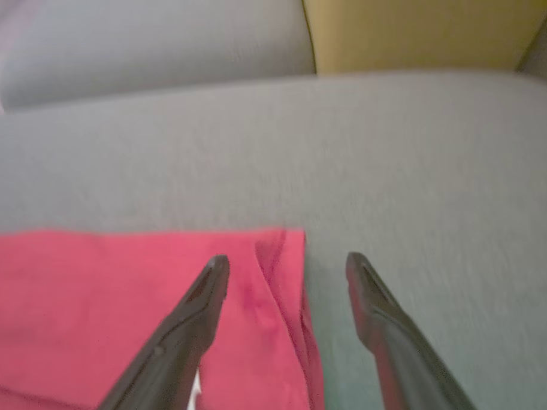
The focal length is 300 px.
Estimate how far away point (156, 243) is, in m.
0.225
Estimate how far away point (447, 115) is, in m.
0.298
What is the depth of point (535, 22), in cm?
38.0
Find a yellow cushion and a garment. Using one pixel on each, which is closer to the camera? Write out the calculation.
Yellow cushion: at (374, 35), depth ≈ 39.4 cm
Garment: at (33, 309), depth ≈ 20.3 cm
Depths: 20.3 < 39.4
Closer to the camera: garment
